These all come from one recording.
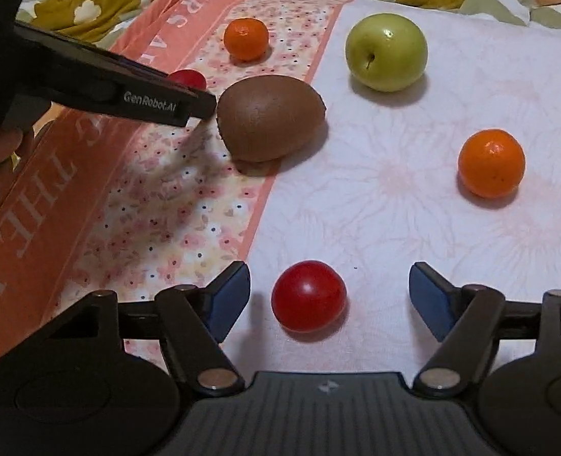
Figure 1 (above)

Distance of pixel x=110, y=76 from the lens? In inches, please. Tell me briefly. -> Depth: 5.3 inches.
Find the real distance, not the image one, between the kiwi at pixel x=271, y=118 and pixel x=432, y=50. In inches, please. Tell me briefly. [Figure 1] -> The distance is about 6.1 inches.
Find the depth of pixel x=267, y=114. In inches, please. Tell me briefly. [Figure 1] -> I'd estimate 7.9 inches.
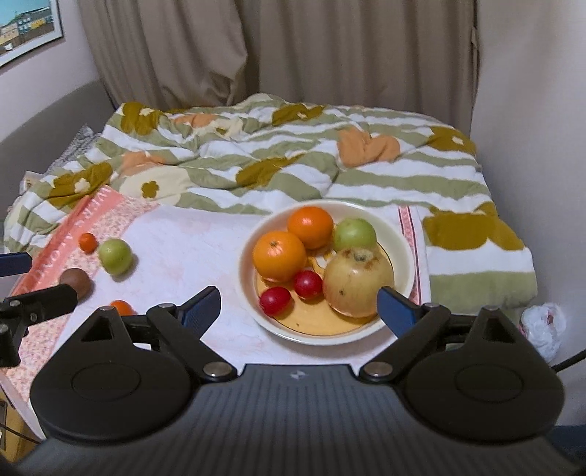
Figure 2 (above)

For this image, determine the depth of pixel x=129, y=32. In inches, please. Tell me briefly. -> 41.8 inches, roughly.
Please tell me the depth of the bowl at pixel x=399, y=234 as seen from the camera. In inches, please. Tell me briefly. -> The depth is 12.3 inches.
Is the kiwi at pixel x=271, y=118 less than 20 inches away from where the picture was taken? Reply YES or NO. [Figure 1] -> YES
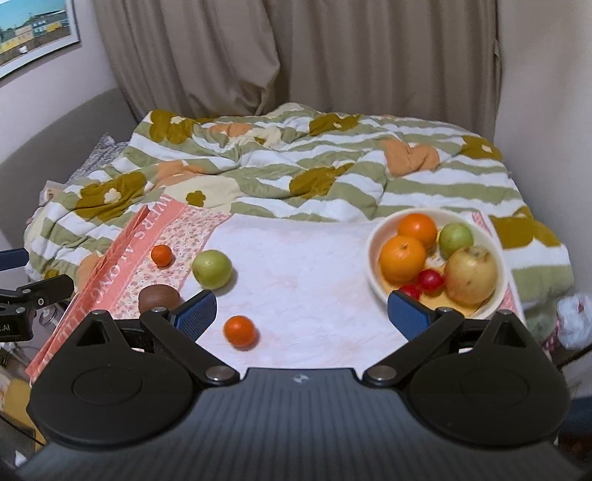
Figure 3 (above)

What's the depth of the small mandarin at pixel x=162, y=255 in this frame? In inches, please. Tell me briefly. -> I'd estimate 15.8 inches.
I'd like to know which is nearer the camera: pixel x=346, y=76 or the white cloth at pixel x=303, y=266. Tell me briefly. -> The white cloth at pixel x=303, y=266 is closer.
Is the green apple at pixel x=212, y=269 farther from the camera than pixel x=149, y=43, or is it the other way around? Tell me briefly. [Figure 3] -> Probably pixel x=149, y=43.
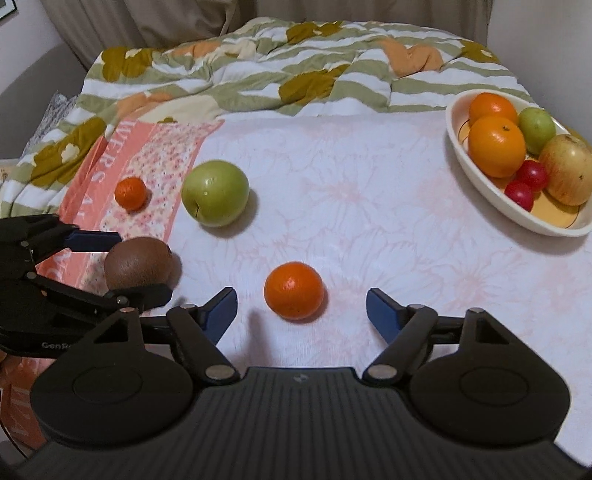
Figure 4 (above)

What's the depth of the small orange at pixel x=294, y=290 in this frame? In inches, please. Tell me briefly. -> It's about 6.3 inches away.
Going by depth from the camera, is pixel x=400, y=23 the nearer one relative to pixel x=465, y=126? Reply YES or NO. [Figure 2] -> YES
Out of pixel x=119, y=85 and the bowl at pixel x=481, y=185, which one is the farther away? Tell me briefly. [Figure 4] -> Pixel x=119, y=85 is further.
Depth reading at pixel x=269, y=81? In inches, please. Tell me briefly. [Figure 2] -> Close to 50.8 inches.
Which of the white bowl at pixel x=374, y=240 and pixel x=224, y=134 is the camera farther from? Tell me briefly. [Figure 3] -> Looks like pixel x=224, y=134.
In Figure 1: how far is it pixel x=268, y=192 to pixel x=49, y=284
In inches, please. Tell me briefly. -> The distance is about 6.1 inches.
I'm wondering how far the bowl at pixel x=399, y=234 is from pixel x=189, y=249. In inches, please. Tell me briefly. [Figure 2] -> Around 11.2 inches.
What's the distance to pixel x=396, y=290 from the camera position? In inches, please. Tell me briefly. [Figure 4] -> Roughly 7.1 inches from the viewpoint.
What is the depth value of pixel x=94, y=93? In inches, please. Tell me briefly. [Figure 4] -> About 29.1 inches.
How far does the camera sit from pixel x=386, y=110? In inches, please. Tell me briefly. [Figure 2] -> I'd say 44.7 inches.
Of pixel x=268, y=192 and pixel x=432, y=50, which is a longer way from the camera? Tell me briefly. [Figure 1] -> Pixel x=432, y=50 is further away.
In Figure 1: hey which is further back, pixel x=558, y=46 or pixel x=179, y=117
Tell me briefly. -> That's pixel x=558, y=46.
